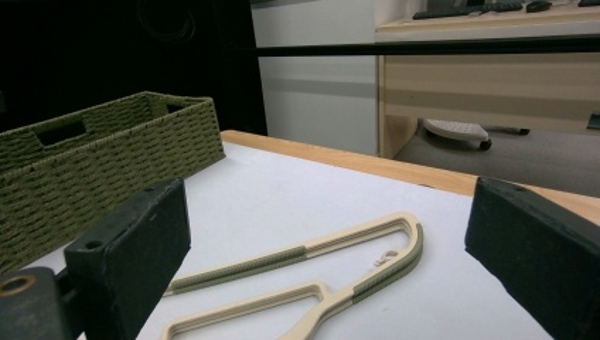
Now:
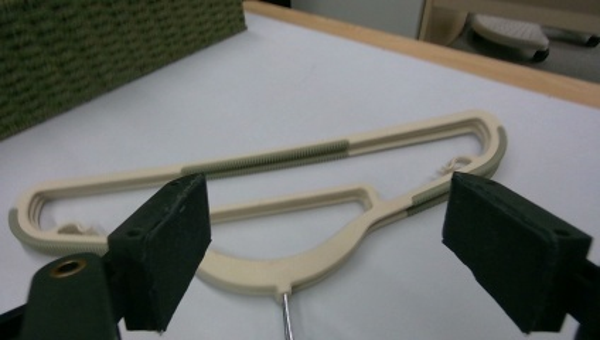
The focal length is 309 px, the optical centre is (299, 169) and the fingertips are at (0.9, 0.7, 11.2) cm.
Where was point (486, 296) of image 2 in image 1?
out of view
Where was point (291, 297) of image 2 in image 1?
out of view
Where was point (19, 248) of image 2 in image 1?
out of view
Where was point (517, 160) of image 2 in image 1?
[435, 248]
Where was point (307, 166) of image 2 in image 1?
[274, 270]
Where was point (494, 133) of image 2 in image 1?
[414, 229]
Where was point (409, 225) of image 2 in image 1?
[355, 312]
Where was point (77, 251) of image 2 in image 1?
out of view
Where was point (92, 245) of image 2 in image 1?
out of view
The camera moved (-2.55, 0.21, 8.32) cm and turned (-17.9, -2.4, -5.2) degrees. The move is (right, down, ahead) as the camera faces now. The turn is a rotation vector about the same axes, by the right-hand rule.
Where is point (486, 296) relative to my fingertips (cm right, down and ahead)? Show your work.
Same point in image 1: out of view, so can't triangulate
Depth by eye: about 18.5 cm
Right of the camera = (x - centre x) * depth / focal length = (486 - 299) * 18.5 / 309 = 11.2 cm
Down from the camera = (y - centre y) * depth / focal length = (296 - 169) * 18.5 / 309 = 7.6 cm
Offset = (right, down, depth) - fingertips = (11.2, 7.6, 18.5) - (0.9, 0.7, 11.2) = (10.3, 6.9, 7.3) cm
If I closed now, would that point be between the fingertips? no
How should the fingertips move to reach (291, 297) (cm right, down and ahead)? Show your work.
Same point in image 1: out of view, so can't triangulate
Depth by eye: about 19.4 cm
Right of the camera = (x - centre x) * depth / focal length = (291 - 299) * 19.4 / 309 = -0.5 cm
Down from the camera = (y - centre y) * depth / focal length = (297 - 169) * 19.4 / 309 = 8.0 cm
Offset = (right, down, depth) - fingertips = (-0.5, 8.0, 19.4) - (0.9, 0.7, 11.2) = (-1.4, 7.3, 8.2) cm
If I closed now, would that point be between the fingertips? no
